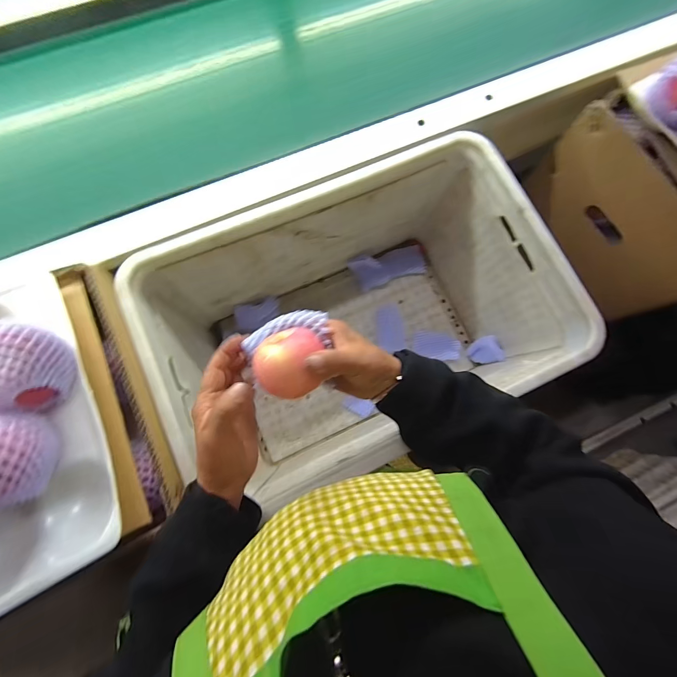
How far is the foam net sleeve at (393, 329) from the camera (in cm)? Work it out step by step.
Opposite edges: (386, 305), (392, 353)
Actual span ≈ 10.1 cm
Span in pixels = sqrt((392 - 386)^2 + (353 - 305)^2) = 48 px
Focal length ≈ 320 px
Depth = focal length * actual span / span in pixels = 320 * 10.1 / 48 = 67.3 cm
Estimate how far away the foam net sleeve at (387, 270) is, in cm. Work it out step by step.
Opposite edges: (353, 276), (424, 254)
Actual span ≈ 15.7 cm
Span in pixels = sqrt((424 - 353)^2 + (276 - 254)^2) = 74 px
Depth = focal length * actual span / span in pixels = 320 * 15.7 / 74 = 67.9 cm
